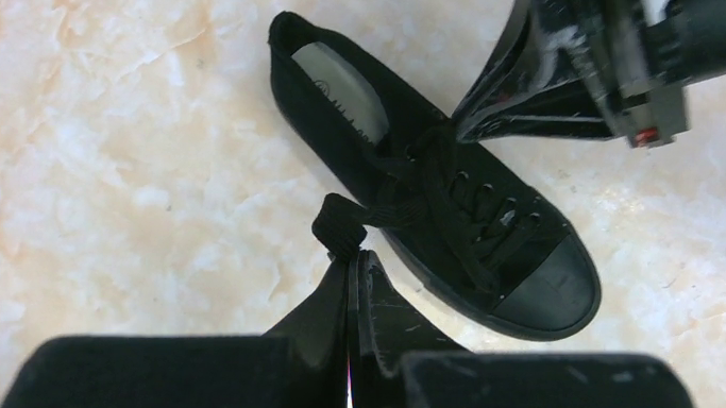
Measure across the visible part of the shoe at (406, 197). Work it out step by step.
True span: about 23.0 cm
Opposite edges: (272, 86), (570, 334)
Span in pixels = sqrt((570 - 272)^2 + (334 - 86)^2) = 388 px
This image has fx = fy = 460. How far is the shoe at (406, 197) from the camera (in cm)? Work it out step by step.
Distance from the camera = focal length * true span / span in pixels = 460 * 23.0 / 388 = 27.3 cm
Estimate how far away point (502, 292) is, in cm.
26.9
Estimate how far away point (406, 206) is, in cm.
25.7
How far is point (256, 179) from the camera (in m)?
0.31
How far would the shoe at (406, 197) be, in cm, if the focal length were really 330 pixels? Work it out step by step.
Distance from the camera = focal length * true span / span in pixels = 330 * 23.0 / 388 = 19.6 cm
